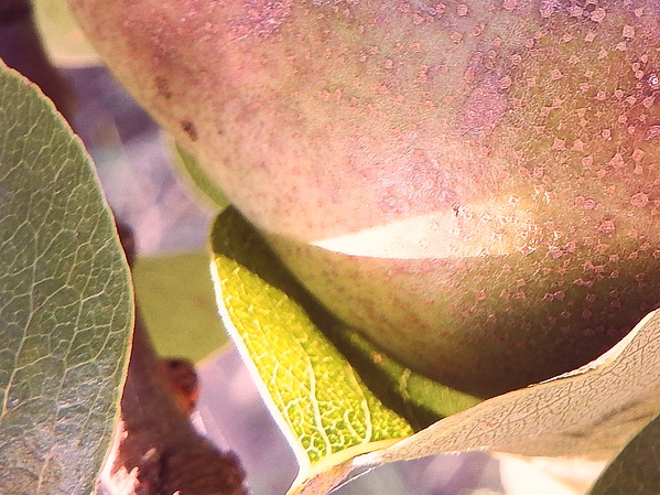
Operator: Straight-line distance, the wilted leaf at (598, 388) to the pear at (520, 21)? A rough figure will do.
Robot: 0.03 metres.
